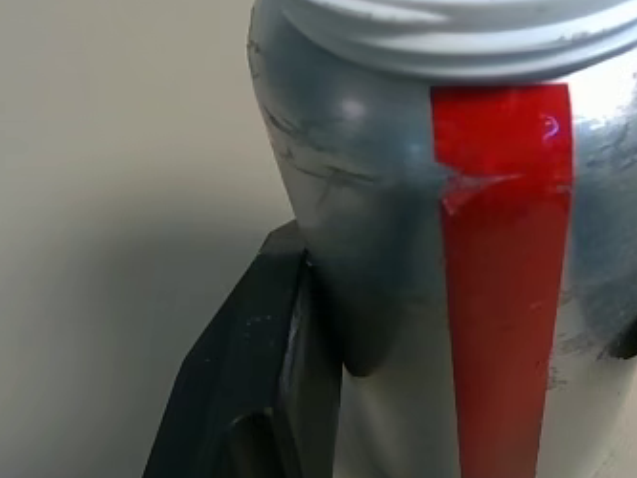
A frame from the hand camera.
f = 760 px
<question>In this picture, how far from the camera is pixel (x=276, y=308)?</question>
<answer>It's 0.093 m away.</answer>
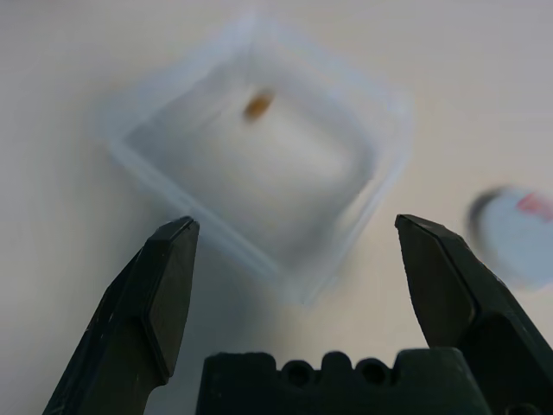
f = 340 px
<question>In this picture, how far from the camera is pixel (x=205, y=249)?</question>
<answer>It's 0.161 m away.</answer>
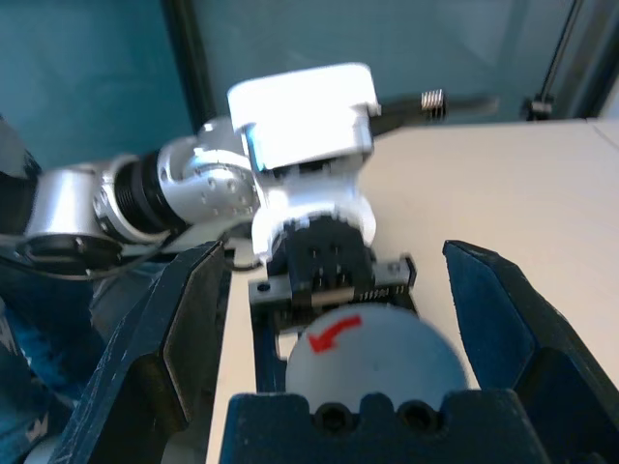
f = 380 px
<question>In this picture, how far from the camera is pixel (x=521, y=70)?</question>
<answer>It's 1.335 m away.</answer>
